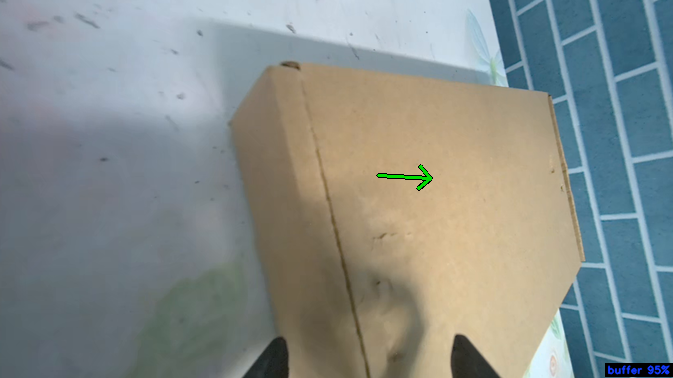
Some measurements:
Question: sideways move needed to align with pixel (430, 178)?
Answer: Right 3.0 cm.

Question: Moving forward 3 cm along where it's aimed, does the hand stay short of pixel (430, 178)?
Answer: Yes.

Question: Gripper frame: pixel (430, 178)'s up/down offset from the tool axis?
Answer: Up 3.8 cm.

